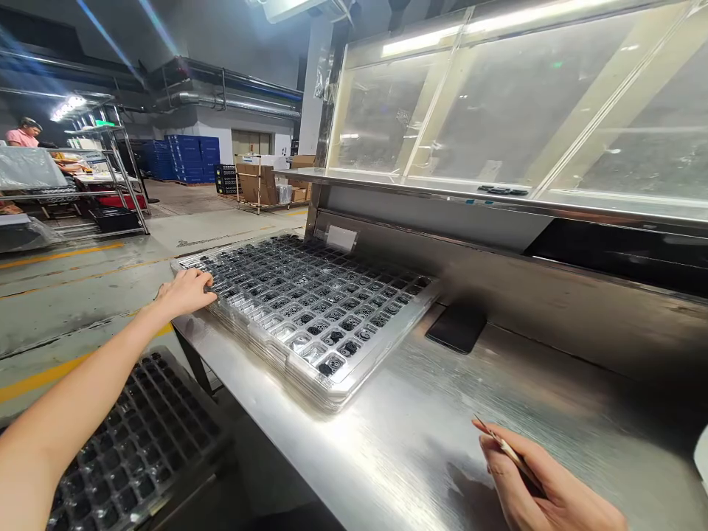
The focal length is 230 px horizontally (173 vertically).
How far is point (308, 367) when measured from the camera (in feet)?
1.149

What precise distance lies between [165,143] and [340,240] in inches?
316.20

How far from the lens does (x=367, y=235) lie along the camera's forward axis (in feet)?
2.323

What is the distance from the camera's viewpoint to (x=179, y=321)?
430 mm

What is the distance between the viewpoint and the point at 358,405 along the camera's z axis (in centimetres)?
37.6

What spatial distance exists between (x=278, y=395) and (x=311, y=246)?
526mm

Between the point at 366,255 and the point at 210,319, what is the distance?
19.37 inches

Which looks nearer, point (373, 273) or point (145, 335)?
point (145, 335)

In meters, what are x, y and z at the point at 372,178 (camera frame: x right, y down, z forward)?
(0.041, -0.291, 0.612)

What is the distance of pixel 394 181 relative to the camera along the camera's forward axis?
572 millimetres

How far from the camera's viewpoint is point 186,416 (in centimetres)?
54.5

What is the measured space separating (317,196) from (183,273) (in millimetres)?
493

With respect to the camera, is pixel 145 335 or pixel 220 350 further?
pixel 220 350

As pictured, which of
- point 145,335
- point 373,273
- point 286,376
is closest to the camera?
point 145,335

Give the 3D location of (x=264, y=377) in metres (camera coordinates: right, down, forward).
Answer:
(-0.149, 0.254, 0.371)

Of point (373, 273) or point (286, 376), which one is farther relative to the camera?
point (373, 273)

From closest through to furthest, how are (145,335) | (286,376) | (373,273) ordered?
(145,335) < (286,376) < (373,273)

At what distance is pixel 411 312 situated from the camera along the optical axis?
1.740 feet

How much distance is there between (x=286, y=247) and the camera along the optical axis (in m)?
0.710

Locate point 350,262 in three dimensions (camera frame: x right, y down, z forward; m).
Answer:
(-0.012, -0.013, 0.678)

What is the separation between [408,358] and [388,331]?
0.093m

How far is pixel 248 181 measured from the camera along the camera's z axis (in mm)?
3495

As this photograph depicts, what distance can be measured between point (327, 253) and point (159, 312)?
1.602ft
